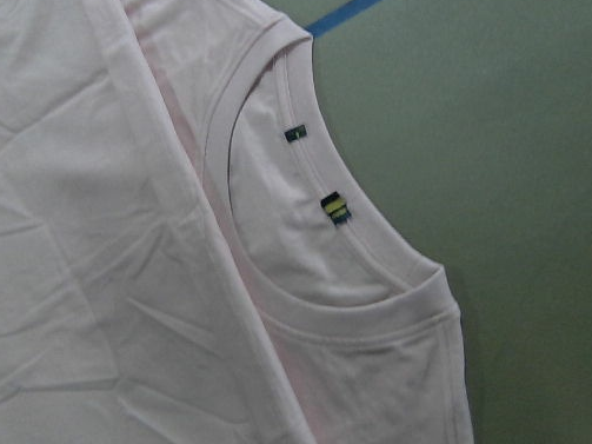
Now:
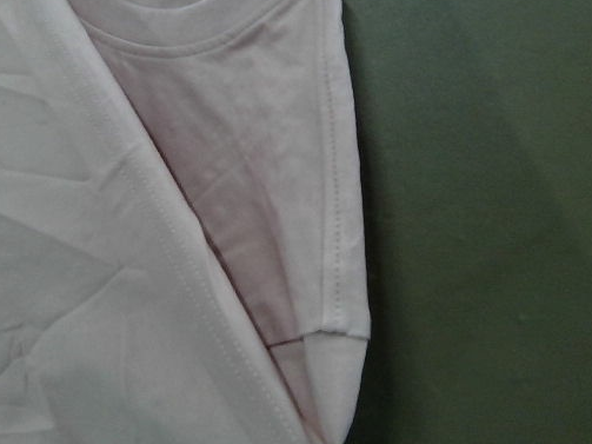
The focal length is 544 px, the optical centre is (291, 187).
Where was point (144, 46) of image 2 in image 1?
[287, 327]
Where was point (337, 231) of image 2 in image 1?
out of view
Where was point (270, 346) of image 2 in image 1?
out of view
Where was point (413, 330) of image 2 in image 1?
out of view
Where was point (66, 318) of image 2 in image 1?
out of view
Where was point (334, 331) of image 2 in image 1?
out of view
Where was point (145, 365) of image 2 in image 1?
out of view
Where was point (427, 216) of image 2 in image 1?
out of view
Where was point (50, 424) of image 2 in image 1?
out of view
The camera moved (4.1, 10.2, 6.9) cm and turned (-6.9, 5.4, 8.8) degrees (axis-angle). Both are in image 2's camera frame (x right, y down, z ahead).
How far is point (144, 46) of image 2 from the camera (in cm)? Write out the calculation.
In image 1: (287, 327)
Lens distortion: small
Without the rotation = (287, 327) rotated by (6.9, -5.4, -8.8) degrees = (253, 262)
Shift in y = 262 - 46 = 216 px
Pixels from centre = 262 - 187 = 75 px
Depth = (focal length * move down - pixels from centre * move ahead) / shift = (544 * 10.2 - 75 * 6.9) / 216 = (5548.8 - 517.5) / 216 = 5031.3 / 216 = 23.3 cm
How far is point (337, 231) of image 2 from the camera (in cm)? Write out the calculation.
In image 1: out of view, so can't triangulate
Depth by eye: about 19.3 cm
